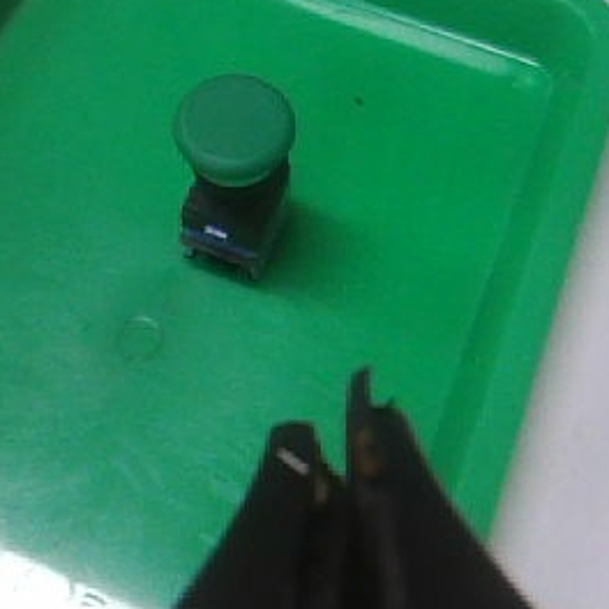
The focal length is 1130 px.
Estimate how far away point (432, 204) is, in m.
0.427
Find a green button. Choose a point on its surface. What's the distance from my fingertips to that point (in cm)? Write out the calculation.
Where the fingertips would meet: at (349, 508), depth ≈ 11.7 cm
Green button: at (231, 121), depth ≈ 35.0 cm
Forward = object depth - fingertip depth = 35.0 - 11.7 = 23.3 cm
Right of the fingertips ≈ -3.0 cm
Down from the fingertips ≈ -5.5 cm
Distance = sqrt(forward^2 + right^2 + down^2) = sqrt(23.3^2 + (-3.0)^2 + (-5.5)^2) = 24.1 cm
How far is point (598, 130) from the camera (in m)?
0.417
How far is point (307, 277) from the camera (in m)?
0.408
